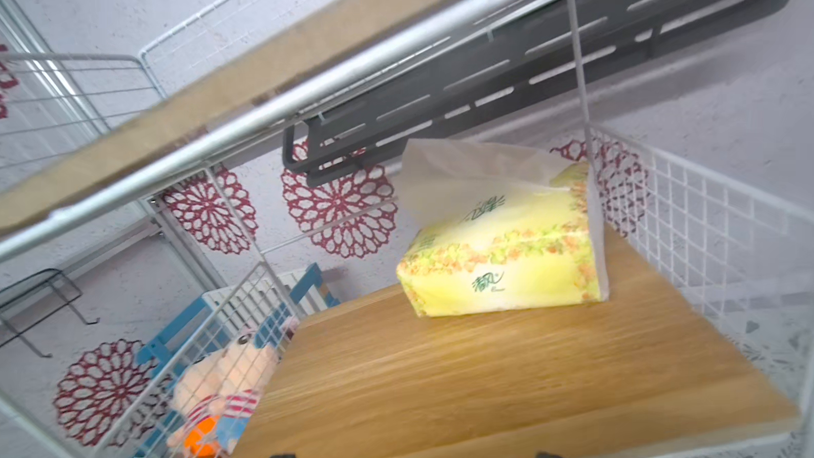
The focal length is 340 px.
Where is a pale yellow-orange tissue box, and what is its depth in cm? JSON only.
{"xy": [508, 255], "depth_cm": 20.0}
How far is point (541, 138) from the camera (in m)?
0.46
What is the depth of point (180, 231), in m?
0.71
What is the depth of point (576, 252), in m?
0.18
